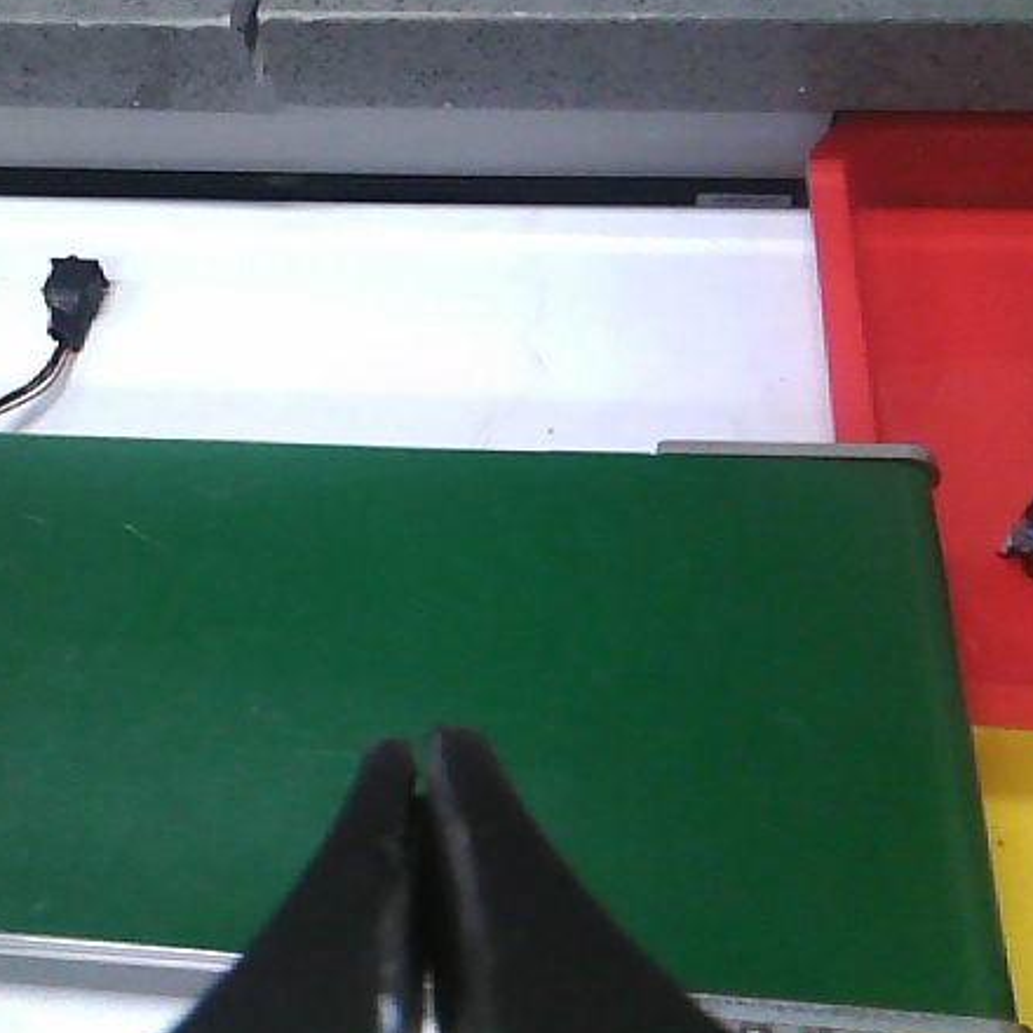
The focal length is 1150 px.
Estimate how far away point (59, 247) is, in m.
0.50
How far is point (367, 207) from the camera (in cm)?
49.8
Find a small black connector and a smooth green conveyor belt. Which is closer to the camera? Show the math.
Small black connector: pixel (76, 289), depth ≈ 46.8 cm
Smooth green conveyor belt: pixel (12, 684), depth ≈ 31.7 cm
Comparison: 31.7 < 46.8
Answer: smooth green conveyor belt
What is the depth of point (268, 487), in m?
0.34
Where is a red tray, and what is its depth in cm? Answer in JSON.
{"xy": [994, 250], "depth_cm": 45.6}
